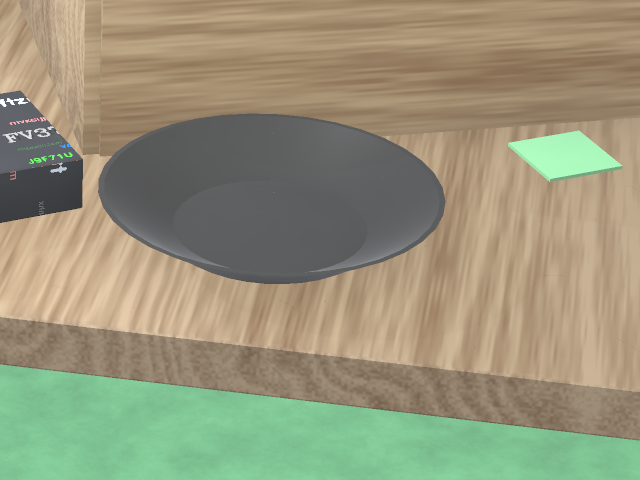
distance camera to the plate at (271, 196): 1.33 m
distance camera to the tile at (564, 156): 1.40 m
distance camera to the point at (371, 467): 2.80 m
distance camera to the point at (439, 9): 1.38 m
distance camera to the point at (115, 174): 1.31 m
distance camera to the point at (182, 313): 1.23 m
